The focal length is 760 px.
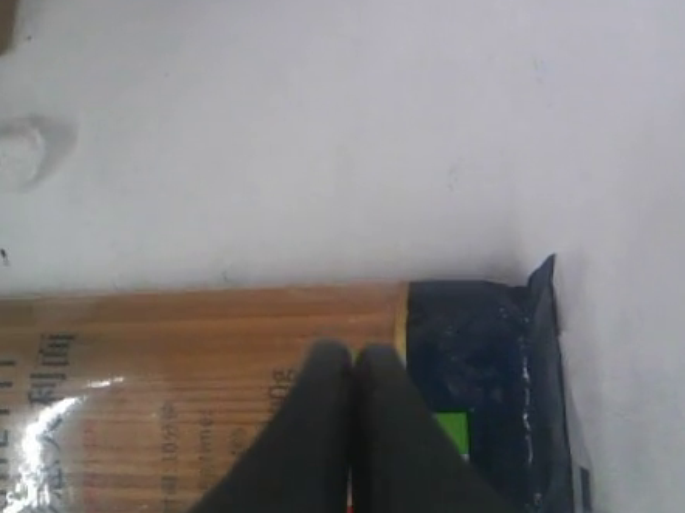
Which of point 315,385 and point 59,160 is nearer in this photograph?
point 315,385

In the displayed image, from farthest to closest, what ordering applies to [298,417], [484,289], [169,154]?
[169,154], [484,289], [298,417]

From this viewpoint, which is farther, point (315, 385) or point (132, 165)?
point (132, 165)

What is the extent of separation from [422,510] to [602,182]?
0.488ft

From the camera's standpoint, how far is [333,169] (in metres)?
0.220

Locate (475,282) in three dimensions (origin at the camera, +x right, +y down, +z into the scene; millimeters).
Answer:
(35, 7, 201)

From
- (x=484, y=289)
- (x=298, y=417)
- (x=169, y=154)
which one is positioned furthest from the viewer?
(x=169, y=154)

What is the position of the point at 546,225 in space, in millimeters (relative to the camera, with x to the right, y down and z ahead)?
(55, -8, 207)

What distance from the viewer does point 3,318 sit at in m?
0.224

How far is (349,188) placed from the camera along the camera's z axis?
219 mm

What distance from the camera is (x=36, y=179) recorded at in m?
0.241

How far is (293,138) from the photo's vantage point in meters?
0.222

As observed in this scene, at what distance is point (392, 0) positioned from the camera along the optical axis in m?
0.215

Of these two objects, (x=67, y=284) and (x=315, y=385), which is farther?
(x=67, y=284)

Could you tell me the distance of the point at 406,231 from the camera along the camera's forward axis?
215 mm

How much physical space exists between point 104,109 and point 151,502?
116mm

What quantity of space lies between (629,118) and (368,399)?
0.138 metres

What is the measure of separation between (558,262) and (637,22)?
6.8 centimetres

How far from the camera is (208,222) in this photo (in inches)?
8.99

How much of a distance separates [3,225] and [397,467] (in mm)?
198

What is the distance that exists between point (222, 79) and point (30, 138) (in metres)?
0.060

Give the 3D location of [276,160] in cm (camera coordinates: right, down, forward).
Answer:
(-1.9, -2.8, 22.4)

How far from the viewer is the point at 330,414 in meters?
0.094
